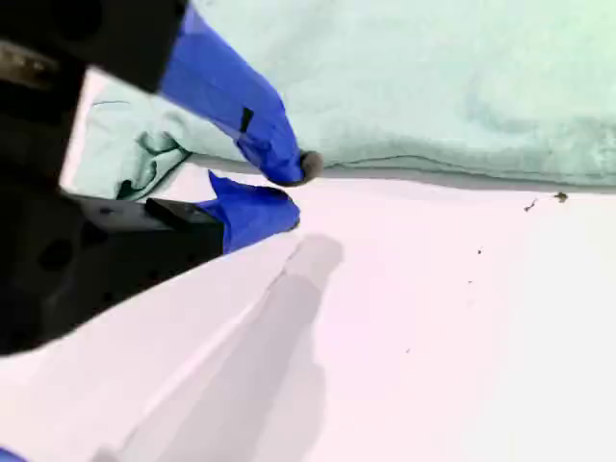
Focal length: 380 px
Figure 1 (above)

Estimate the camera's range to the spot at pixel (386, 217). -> 134 mm
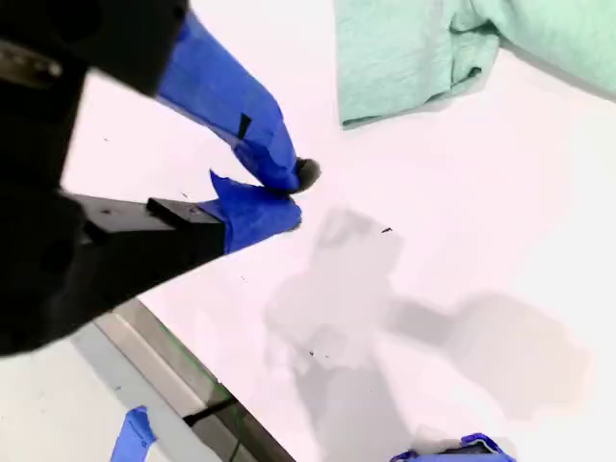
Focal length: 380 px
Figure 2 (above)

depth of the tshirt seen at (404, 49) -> 156 mm
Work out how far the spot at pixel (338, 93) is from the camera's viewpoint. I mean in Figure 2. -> 174 mm
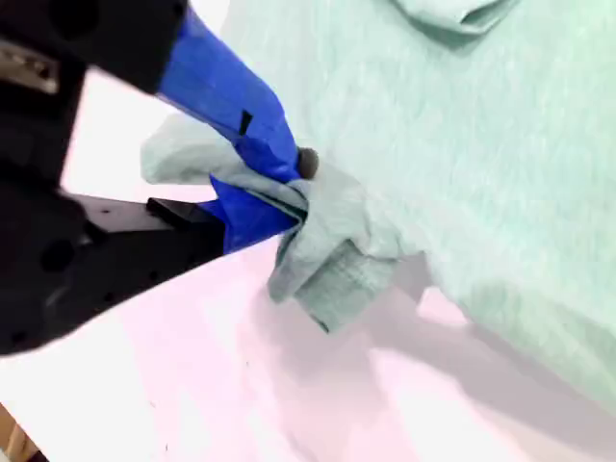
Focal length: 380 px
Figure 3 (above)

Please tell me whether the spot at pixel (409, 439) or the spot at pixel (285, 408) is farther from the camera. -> the spot at pixel (285, 408)
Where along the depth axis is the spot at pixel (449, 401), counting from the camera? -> 123 mm
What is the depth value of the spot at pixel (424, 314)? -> 126 mm
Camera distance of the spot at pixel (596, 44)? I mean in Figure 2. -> 123 mm
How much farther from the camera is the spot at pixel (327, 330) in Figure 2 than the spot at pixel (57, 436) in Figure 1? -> 48 mm
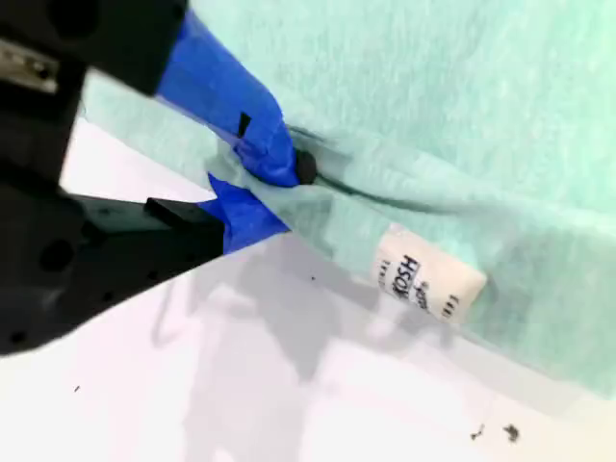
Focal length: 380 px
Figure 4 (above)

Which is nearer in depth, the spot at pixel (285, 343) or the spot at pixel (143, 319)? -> the spot at pixel (285, 343)
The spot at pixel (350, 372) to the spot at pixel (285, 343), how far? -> 24 mm
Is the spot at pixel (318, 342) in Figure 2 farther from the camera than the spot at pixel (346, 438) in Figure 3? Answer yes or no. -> yes
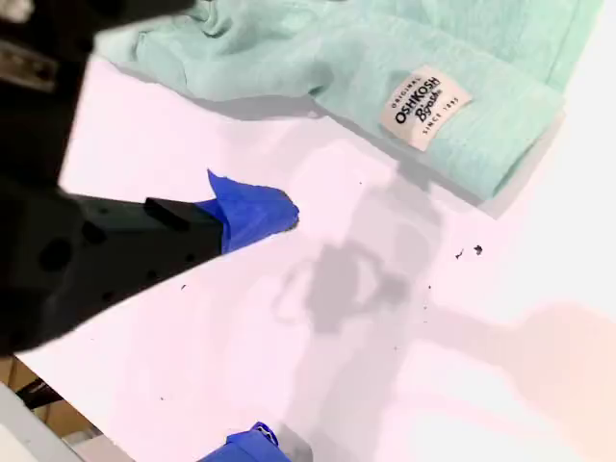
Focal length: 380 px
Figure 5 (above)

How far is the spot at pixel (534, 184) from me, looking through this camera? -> 126 mm
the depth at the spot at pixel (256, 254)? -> 210 mm
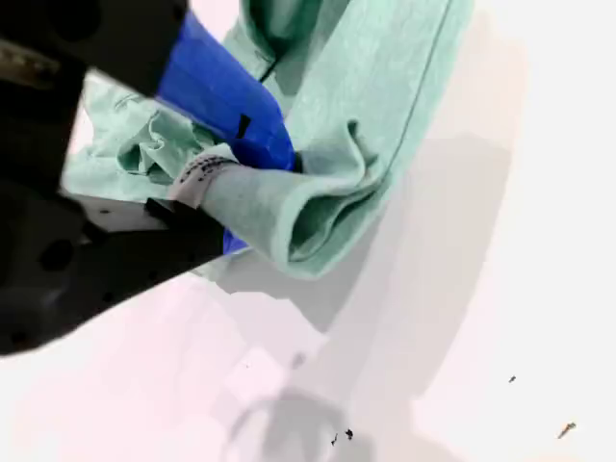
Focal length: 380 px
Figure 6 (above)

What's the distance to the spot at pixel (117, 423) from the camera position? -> 222 mm
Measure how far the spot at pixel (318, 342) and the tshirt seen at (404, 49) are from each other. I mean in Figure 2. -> 141 mm
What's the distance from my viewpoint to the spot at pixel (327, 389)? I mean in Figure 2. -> 190 mm
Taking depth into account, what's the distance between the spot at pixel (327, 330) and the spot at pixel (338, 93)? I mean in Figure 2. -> 114 mm
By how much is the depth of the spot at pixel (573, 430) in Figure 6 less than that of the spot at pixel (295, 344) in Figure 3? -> 42 mm
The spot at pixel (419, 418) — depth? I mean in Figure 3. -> 129 mm
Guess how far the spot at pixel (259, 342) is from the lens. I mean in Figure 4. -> 126 mm
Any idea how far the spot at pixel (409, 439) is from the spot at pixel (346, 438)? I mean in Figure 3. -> 25 mm
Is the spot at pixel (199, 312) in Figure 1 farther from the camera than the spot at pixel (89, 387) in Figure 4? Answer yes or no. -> no
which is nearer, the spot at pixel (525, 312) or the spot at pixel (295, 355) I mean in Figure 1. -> the spot at pixel (525, 312)
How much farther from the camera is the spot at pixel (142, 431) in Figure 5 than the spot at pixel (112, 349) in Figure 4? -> 101 mm
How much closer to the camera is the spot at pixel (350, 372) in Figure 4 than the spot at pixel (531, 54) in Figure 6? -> 36 mm
